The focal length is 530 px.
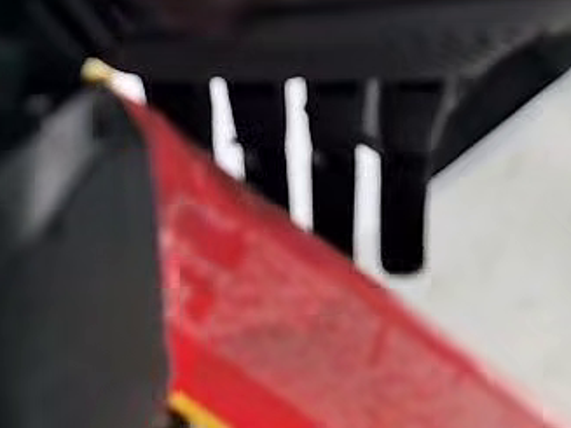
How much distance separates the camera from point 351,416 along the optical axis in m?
0.098

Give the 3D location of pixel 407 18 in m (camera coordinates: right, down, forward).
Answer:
(0.015, -0.024, 0.063)

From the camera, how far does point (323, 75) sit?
0.077 metres

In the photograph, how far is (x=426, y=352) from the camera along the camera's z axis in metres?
0.106

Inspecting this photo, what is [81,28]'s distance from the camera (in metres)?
0.062

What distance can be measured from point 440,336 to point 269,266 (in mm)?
40

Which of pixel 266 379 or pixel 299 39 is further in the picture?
pixel 266 379

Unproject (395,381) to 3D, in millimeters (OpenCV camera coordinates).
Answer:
(21, 32, 102)

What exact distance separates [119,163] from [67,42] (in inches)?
0.62

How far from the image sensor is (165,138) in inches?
4.06

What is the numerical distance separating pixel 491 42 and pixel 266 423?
0.242ft

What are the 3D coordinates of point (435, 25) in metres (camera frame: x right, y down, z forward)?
(0.019, -0.024, 0.064)

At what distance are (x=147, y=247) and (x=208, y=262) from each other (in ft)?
0.084

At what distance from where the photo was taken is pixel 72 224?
6.3 cm

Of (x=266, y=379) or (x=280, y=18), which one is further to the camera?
(x=266, y=379)

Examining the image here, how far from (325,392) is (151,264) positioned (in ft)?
0.142

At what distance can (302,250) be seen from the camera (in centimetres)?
10.5

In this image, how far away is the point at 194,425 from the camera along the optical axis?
0.099m

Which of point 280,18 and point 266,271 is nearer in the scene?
point 280,18

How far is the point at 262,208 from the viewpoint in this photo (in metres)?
0.106
